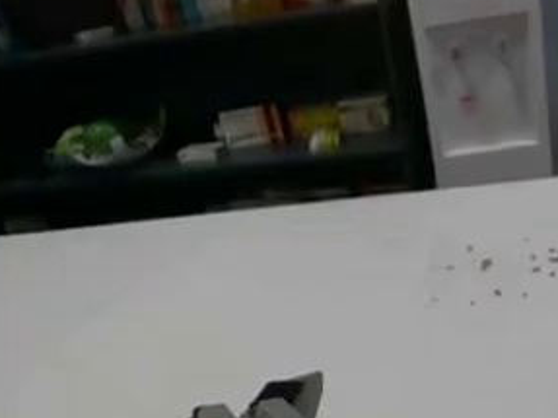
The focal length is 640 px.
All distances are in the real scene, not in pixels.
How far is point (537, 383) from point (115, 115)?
2075 millimetres

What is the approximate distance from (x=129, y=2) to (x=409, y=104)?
877 mm

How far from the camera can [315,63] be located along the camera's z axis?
1.99 metres

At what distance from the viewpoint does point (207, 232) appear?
687 mm

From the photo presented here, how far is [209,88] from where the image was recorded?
2.14 metres

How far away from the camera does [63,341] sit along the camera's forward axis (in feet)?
1.87

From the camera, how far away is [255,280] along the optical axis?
57.1cm

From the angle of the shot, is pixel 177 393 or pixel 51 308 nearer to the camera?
pixel 177 393

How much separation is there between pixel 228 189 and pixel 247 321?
5.639 ft

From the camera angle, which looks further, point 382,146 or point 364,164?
point 364,164

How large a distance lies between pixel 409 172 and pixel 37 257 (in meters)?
1.16

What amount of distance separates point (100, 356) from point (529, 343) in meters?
0.33

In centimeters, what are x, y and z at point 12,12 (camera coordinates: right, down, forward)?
(-81.4, -61.2, 225.6)

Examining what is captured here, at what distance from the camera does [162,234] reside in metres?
0.71

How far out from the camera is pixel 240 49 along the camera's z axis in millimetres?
2045

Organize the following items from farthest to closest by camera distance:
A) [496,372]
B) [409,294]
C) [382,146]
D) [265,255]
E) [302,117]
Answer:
[302,117], [382,146], [265,255], [409,294], [496,372]

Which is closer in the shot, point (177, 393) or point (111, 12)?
point (177, 393)

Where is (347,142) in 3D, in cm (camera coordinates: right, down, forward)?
(19.8, -18.7, 183.3)

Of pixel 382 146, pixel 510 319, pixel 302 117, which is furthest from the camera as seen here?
pixel 302 117

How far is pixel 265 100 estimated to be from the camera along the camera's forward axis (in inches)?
82.43

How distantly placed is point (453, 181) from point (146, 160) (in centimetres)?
98.7

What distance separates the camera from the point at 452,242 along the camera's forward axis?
1.757ft

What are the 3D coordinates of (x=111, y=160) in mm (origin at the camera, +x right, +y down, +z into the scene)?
(-473, -138, 2025)
